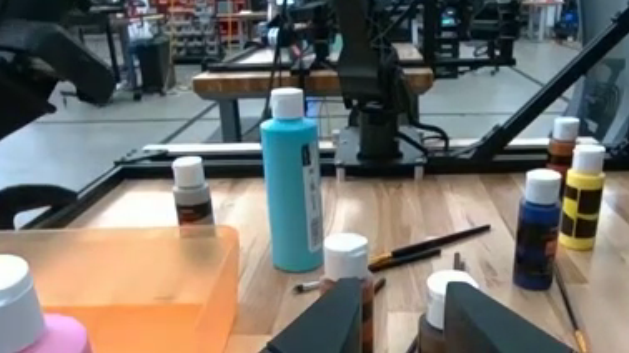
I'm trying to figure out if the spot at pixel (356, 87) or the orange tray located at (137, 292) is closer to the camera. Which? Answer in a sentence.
The orange tray located at (137, 292) is closer to the camera.
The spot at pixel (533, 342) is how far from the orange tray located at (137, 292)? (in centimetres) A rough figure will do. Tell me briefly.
40 cm or so.
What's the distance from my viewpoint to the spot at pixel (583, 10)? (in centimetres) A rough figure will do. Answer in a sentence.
The camera is 130 cm from the spot at pixel (583, 10).
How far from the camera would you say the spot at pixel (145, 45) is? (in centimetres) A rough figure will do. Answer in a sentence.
It's about 403 cm away.
